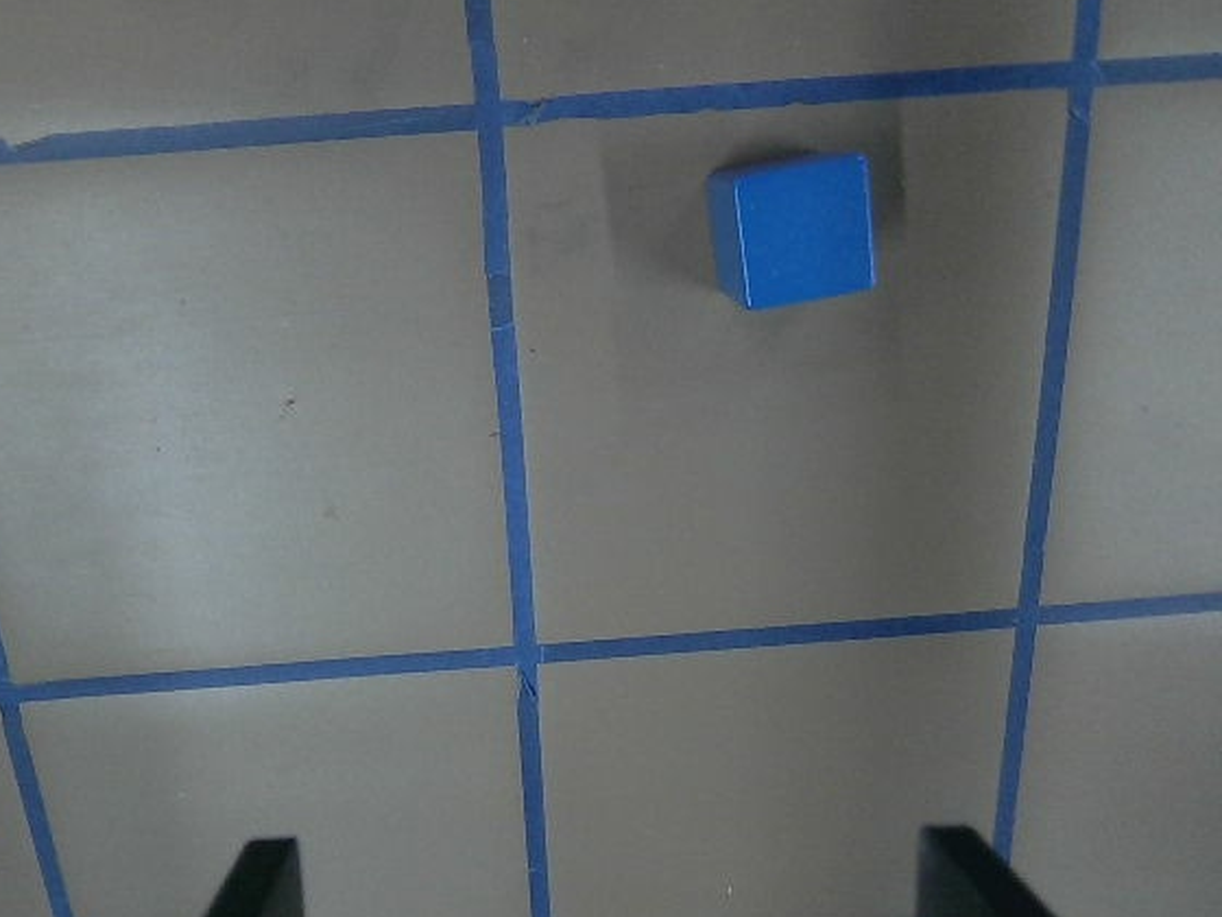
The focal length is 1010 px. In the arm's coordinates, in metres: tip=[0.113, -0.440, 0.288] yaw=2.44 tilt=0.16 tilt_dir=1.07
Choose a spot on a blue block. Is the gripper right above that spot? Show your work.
Blue block: pixel (793, 221)
Spot straight below the gripper: (537, 453)
Error right in the image ≈ 0.092 m
Error up in the image ≈ 0.095 m
Image right, in the arm's axes = (cos(yaw), sin(yaw)) = (cos(2.44), sin(2.44)) = (-0.764, 0.645)
Image up, in the arm's axes = (-sin(yaw), cos(yaw)) = (-0.645, -0.764)
Move = error right × image right + error up × image up = 0.092 × (-0.764, 0.645) + 0.095 × (-0.645, -0.764) = (-0.132, -0.013) m
Target = tip + move = (0.113, -0.440) + (-0.132, -0.013) = (-0.019, -0.453) m
Length of the move = √((-0.132)² + (-0.013)²) = 0.133 m
Lined up (within 0.02 m)? 0.133 ≥ 0.02, so no
